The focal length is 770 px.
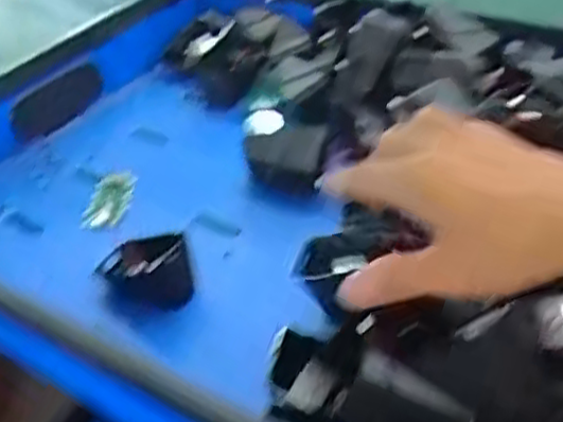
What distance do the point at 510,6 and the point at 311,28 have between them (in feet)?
2.000

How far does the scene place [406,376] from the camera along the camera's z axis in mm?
375

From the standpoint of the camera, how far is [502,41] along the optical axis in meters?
0.634

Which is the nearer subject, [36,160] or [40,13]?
[36,160]

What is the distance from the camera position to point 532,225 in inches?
13.11

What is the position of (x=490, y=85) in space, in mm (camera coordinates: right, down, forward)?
(161, -97, 598)

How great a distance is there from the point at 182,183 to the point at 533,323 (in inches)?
12.56

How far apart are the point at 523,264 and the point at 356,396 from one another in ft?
0.345

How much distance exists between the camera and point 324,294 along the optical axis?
1.464ft

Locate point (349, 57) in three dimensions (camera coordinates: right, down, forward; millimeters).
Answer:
(57, -128, 645)

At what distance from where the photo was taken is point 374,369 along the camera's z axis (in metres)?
0.379

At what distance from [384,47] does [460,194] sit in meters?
0.317

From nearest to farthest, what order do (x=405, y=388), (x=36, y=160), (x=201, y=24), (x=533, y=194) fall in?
(x=533, y=194), (x=405, y=388), (x=36, y=160), (x=201, y=24)

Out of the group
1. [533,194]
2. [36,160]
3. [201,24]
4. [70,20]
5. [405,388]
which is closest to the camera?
[533,194]

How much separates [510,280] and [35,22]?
969mm

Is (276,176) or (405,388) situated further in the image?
(276,176)

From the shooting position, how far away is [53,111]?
705 mm

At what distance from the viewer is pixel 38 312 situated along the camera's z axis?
416 millimetres

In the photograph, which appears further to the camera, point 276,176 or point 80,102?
point 80,102

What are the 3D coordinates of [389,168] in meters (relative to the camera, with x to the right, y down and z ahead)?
(0.055, -0.022, 0.394)

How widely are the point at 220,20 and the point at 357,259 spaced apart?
1.349ft

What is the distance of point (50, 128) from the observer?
2.323ft

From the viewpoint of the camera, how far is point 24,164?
2.230 feet
